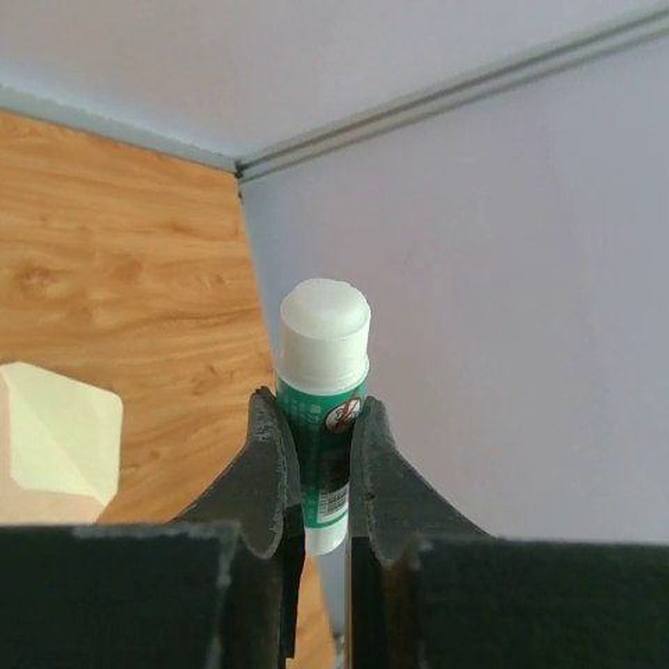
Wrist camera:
The real width of the small white cap at pixel <325, 314> is roughly 0.016 metres.
